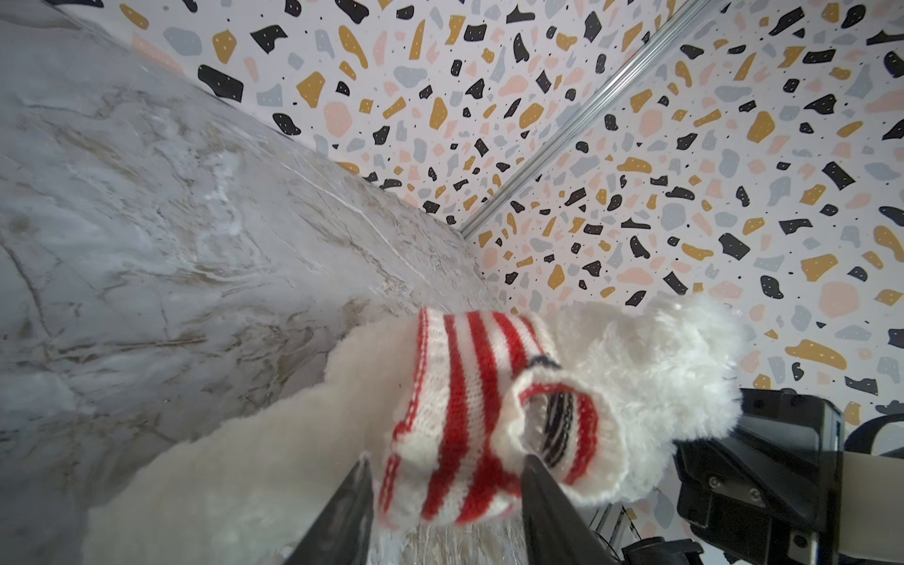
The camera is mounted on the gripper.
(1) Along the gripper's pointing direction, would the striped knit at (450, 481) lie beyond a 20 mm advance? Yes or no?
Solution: No
